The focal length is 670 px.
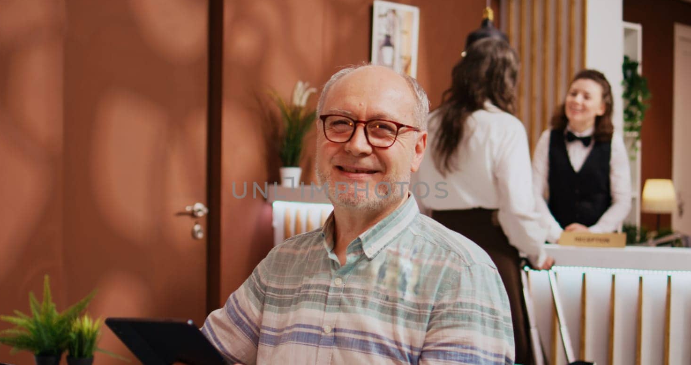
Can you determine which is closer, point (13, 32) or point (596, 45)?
point (13, 32)

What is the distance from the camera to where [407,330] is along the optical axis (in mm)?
1132

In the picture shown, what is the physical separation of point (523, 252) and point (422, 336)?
1.47m

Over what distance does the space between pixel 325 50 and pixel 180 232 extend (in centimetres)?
139

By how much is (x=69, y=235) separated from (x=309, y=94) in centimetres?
153

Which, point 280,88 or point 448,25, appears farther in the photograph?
point 448,25

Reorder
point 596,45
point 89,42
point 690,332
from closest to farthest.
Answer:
point 690,332 < point 89,42 < point 596,45

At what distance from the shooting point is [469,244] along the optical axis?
47.8 inches

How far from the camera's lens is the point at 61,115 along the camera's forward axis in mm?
3055

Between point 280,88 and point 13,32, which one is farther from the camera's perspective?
point 280,88

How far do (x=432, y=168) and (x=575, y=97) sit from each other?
3.63 feet

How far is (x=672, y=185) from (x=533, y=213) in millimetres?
4234

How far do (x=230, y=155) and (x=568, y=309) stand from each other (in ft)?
6.22

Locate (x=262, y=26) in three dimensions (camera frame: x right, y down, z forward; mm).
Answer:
(-465, -868, 3717)

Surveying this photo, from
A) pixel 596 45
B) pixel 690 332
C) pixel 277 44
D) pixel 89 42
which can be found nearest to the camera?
pixel 690 332

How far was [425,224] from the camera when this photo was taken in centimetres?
130

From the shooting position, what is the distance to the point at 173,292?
353 centimetres

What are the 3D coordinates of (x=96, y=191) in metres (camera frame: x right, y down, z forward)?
(-1.20, 0.04, 3.20)

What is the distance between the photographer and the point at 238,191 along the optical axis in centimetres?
364

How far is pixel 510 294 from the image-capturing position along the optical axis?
2.50 meters

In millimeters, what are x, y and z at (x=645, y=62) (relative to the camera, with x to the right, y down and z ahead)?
(2912, -1162, 6494)

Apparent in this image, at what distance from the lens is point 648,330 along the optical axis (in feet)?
8.10

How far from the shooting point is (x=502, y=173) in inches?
97.3
